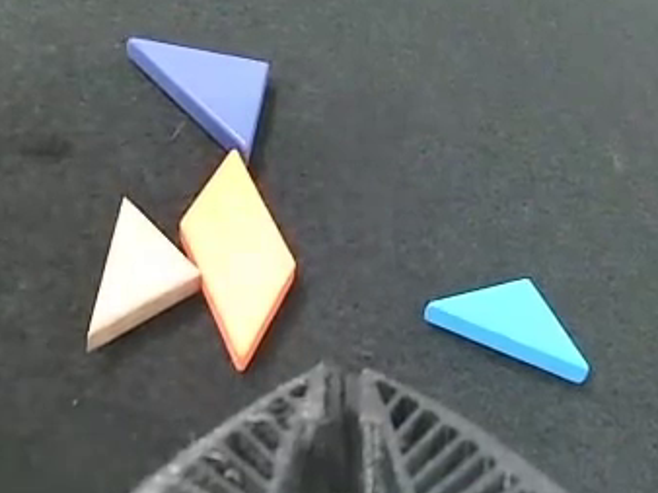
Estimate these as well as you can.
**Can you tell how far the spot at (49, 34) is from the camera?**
I'd say 0.313 m.

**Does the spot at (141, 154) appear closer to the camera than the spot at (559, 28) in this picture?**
Yes

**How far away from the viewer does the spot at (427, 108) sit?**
Close to 0.322 m.

